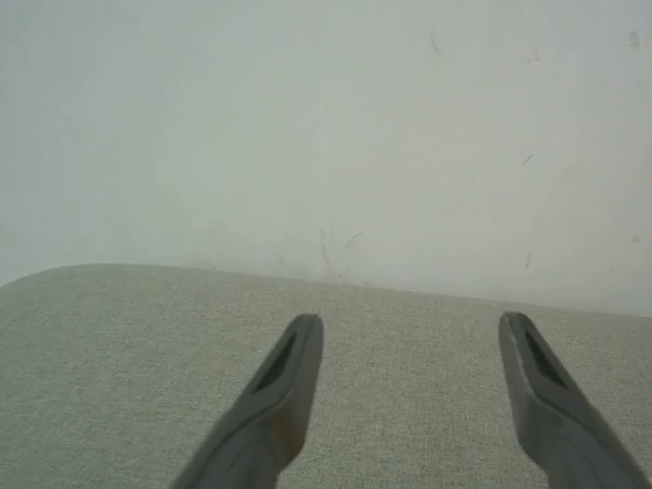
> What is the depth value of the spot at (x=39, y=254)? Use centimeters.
73.6
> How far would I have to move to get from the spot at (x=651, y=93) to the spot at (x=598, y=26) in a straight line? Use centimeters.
9.4
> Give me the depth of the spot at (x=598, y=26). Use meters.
0.424
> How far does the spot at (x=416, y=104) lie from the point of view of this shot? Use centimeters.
50.8
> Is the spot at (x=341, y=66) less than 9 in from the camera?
no
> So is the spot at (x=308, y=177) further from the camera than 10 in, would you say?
yes
